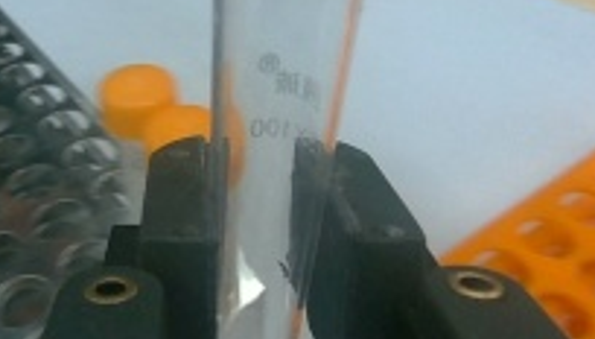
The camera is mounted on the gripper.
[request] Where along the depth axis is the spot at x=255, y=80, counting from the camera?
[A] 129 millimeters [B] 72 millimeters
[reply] B
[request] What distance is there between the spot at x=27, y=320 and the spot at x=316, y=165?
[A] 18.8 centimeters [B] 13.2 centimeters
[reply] B
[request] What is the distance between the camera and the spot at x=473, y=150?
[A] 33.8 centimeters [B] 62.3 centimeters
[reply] A
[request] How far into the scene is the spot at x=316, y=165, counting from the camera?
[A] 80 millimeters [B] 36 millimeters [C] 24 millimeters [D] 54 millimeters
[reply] A
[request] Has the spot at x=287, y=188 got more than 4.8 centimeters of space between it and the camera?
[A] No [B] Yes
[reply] B
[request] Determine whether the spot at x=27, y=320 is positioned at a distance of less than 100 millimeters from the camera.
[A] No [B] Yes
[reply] A
